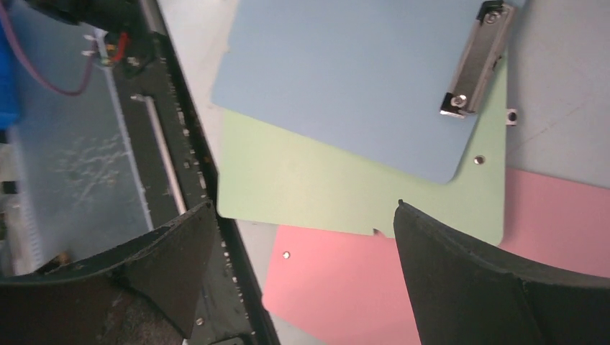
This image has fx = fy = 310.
relative depth the spot at [9, 145] wrt the spot at [409, 44]: 15.2 inches
the spot at [197, 100] → the spot at [409, 44] length: 11.2 inches
camera-to-spot at [197, 100] distance: 16.8 inches
